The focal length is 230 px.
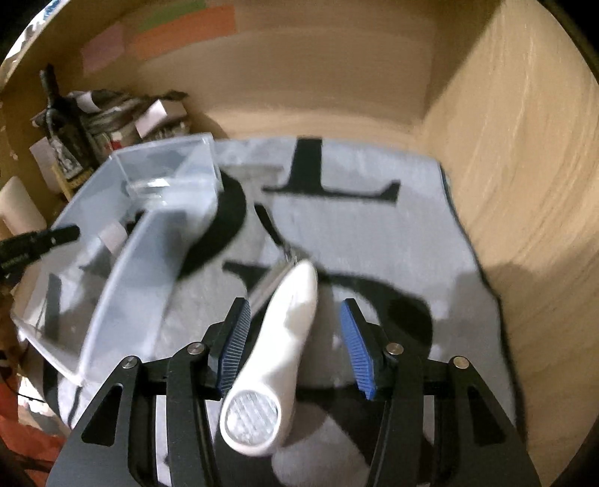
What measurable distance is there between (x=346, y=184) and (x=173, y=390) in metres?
0.276

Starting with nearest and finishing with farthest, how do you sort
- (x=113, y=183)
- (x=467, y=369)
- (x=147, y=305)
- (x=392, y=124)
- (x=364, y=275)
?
(x=467, y=369) < (x=147, y=305) < (x=364, y=275) < (x=113, y=183) < (x=392, y=124)

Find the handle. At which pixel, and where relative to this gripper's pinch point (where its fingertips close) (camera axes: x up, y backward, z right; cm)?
(279,341), offset (-2.2, -0.9, -1.0)

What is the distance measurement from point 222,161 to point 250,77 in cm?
16.1

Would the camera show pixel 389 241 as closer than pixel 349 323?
No

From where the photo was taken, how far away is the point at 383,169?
0.288 meters

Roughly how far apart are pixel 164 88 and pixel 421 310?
524 millimetres

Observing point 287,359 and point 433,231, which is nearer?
point 287,359

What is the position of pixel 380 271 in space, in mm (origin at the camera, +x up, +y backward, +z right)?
(-20, -196, 77)

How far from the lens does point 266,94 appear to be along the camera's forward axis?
0.327 meters

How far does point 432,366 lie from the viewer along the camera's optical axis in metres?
0.068

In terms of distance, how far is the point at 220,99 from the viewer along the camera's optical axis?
1.105 ft

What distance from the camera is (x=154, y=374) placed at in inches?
2.56

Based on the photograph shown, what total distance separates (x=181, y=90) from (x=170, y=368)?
45.3 cm

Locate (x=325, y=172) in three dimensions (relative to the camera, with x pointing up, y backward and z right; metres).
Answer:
(0.102, -0.294, 0.042)

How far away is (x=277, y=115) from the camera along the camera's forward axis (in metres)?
0.358

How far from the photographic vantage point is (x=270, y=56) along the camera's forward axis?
0.272 metres

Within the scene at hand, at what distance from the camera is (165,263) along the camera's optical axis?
17.7cm
